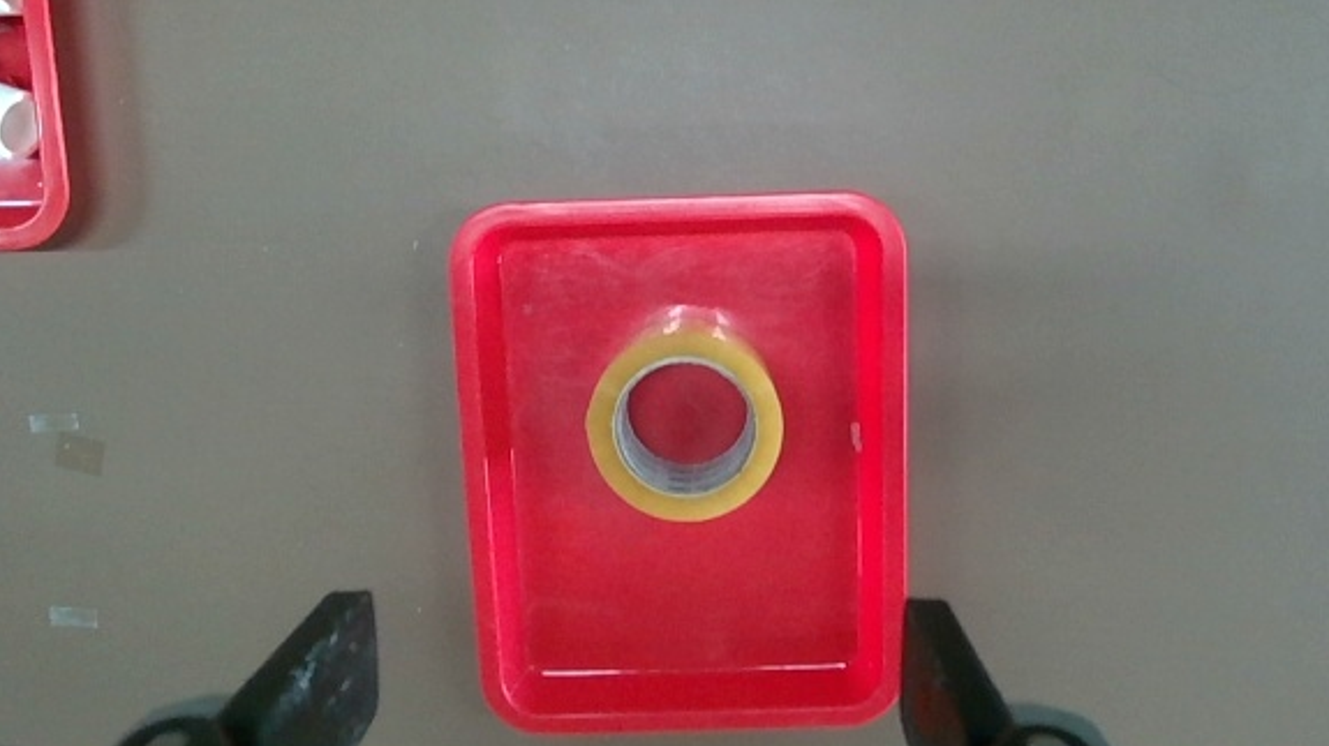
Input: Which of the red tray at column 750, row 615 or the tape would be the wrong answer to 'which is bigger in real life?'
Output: the tape
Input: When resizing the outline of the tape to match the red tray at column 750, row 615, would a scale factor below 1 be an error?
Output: yes
